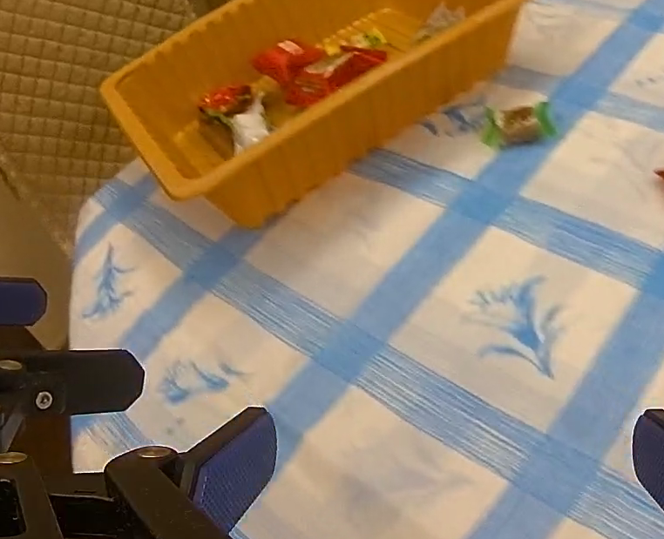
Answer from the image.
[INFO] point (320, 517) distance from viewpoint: 10.6 inches
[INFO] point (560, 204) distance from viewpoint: 13.2 inches
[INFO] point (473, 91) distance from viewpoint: 16.6 inches
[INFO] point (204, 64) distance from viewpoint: 19.6 inches
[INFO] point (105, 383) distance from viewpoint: 7.5 inches
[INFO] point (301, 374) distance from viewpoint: 12.6 inches
